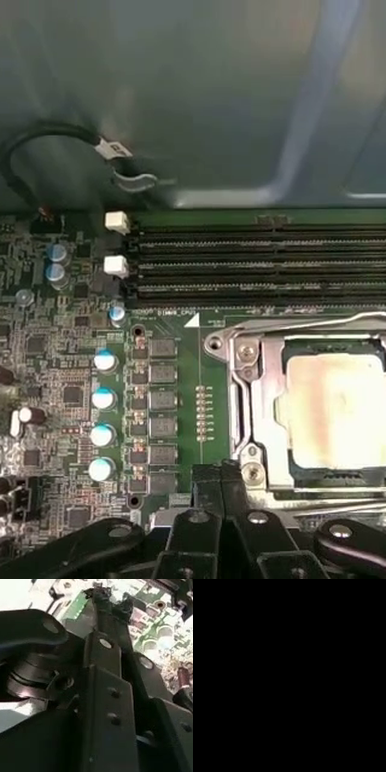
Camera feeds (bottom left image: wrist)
<question>What's the range from the camera to point (60, 657)? Roughly is fine.</question>
<answer>~11 centimeters</answer>
<question>What's the range from the camera to point (117, 703)? Roughly is fine.</question>
<answer>~9 centimeters</answer>
<question>What's the range from the camera to point (30, 734)? Roughly is fine.</question>
<answer>~8 centimeters</answer>
<question>What's the range from the camera to point (154, 659)? Roughly is fine.</question>
<answer>~20 centimeters</answer>
<question>What's the range from the camera to point (16, 733)? Roughly is fine.</question>
<answer>~8 centimeters</answer>
<question>What's the range from the camera to point (19, 626)? Roughly is fine.</question>
<answer>~11 centimeters</answer>
